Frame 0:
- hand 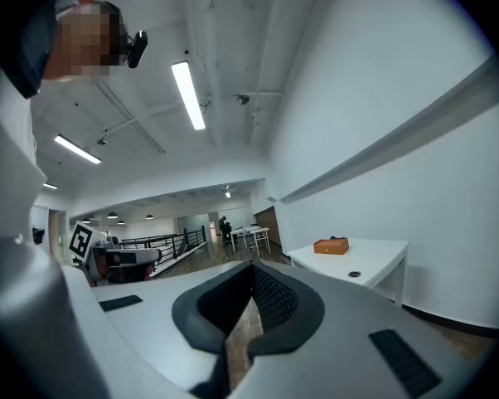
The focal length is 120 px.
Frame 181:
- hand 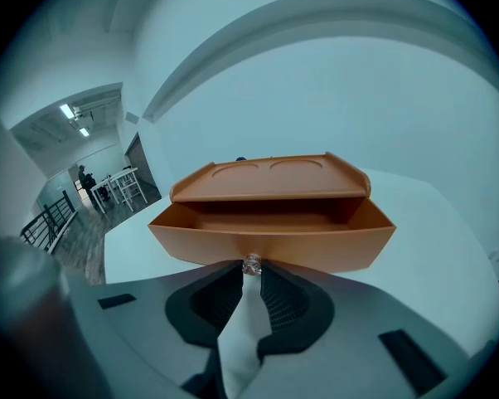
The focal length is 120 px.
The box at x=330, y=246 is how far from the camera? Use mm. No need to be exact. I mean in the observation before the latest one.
The depth is 804 millimeters.

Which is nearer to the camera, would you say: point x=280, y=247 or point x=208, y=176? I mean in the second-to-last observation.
That would be point x=208, y=176.

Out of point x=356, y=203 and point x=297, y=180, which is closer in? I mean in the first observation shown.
Point x=356, y=203 is closest.

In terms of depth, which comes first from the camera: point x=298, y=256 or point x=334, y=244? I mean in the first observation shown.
Point x=334, y=244, I think.

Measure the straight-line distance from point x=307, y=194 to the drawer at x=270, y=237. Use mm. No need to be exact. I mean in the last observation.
They're about 64 millimeters apart.

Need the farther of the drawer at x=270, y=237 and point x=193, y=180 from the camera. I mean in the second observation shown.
Point x=193, y=180, I'd say.

